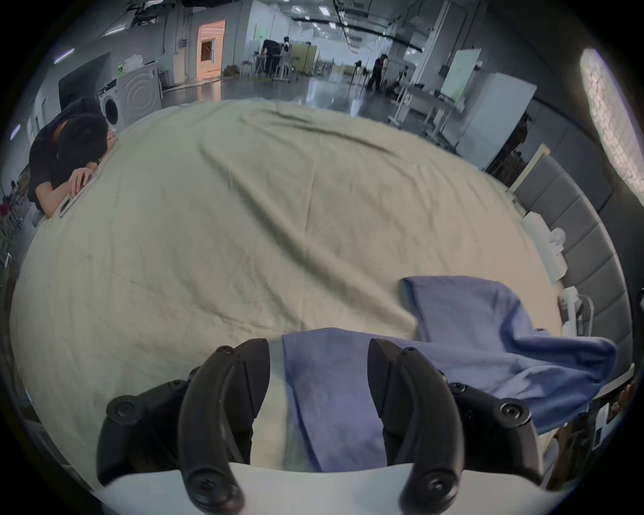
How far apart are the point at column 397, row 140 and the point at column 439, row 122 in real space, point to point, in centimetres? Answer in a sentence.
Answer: The real-world distance between the point at column 397, row 140 and the point at column 439, row 122 is approximately 329.4 centimetres.
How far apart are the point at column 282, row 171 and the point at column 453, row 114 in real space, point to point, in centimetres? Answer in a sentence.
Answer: The real-world distance between the point at column 282, row 171 and the point at column 453, row 114 is approximately 429.4 centimetres.
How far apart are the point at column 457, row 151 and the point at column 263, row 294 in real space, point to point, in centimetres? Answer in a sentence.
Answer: The real-world distance between the point at column 457, row 151 and the point at column 263, row 294 is approximately 375.7 centimetres.
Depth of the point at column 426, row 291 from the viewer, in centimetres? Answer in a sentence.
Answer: The range from the camera to the point at column 426, row 291 is 19.6 centimetres.
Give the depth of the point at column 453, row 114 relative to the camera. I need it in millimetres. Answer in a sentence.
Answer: The point at column 453, row 114 lies at roughly 2385 millimetres from the camera.
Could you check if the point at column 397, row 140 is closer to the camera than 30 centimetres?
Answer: No.
